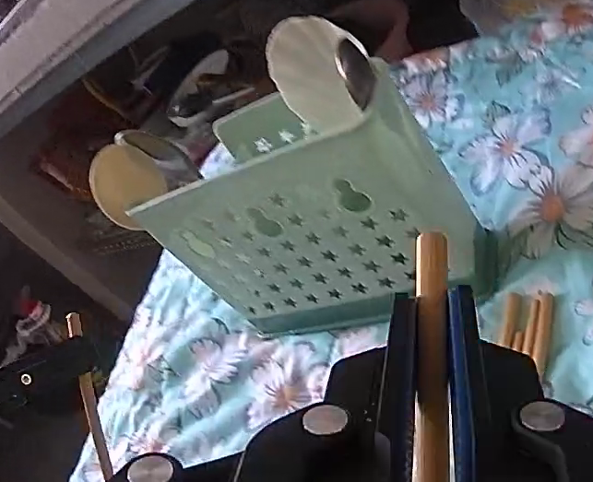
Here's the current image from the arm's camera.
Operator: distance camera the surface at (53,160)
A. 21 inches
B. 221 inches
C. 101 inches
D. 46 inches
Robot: D.
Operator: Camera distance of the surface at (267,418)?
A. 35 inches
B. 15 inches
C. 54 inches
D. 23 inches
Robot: B.
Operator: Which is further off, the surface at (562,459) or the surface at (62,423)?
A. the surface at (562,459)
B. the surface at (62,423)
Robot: B.
